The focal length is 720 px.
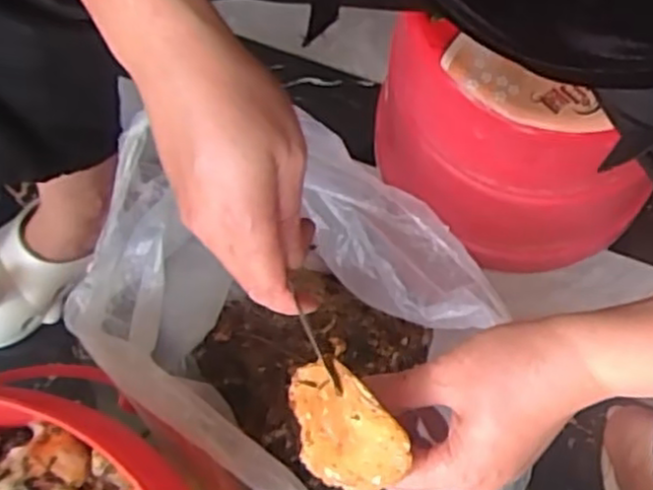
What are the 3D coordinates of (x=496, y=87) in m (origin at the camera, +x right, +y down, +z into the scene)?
(0.127, -0.115, 0.549)

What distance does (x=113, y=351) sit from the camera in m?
0.535

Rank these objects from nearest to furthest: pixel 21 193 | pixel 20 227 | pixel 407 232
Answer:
pixel 407 232, pixel 20 227, pixel 21 193

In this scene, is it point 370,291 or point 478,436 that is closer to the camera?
point 478,436

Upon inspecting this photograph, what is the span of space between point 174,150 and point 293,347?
36.3cm

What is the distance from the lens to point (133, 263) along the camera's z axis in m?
0.557

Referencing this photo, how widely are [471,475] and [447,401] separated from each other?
37 mm

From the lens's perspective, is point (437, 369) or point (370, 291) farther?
point (370, 291)

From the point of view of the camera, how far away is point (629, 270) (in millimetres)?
759

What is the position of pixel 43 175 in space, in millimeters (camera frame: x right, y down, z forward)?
(-232, -55, 627)

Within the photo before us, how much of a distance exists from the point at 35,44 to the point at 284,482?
336 millimetres

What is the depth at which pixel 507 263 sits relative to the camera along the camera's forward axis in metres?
0.741

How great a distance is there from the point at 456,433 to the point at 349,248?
313 millimetres

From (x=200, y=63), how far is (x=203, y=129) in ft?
0.093

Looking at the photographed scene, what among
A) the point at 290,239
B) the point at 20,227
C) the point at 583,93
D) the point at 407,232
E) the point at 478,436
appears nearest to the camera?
the point at 478,436

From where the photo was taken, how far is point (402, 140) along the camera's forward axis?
2.293 ft

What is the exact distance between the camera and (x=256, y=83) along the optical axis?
34.8 cm

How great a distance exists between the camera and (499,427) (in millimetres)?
321

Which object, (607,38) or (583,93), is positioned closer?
(607,38)

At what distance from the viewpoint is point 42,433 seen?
53.6 cm

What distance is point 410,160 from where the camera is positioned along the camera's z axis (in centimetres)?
69.9

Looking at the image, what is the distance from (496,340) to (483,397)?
0.028 metres

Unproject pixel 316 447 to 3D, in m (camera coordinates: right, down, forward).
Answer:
(-0.005, 0.104, 0.364)
